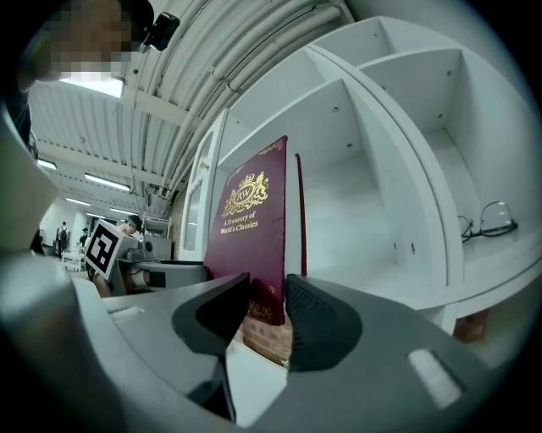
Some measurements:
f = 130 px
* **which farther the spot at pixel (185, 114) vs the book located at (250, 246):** The spot at pixel (185, 114).
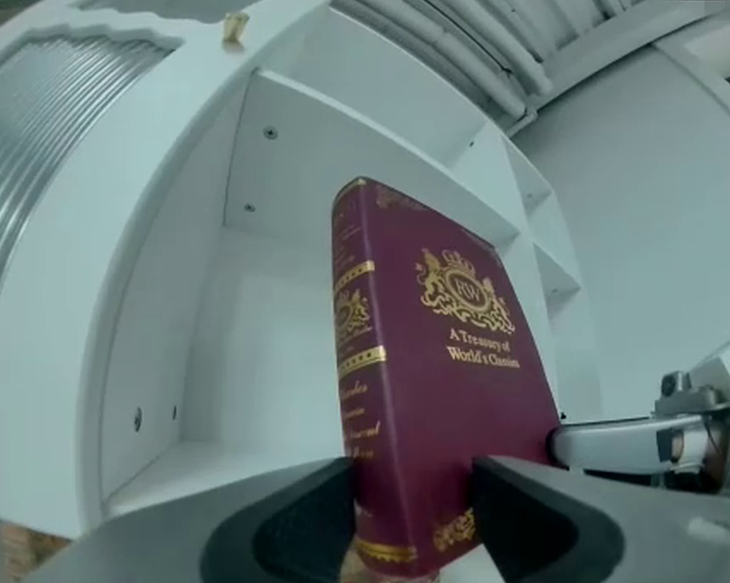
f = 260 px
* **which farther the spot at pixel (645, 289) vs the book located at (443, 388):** The spot at pixel (645, 289).
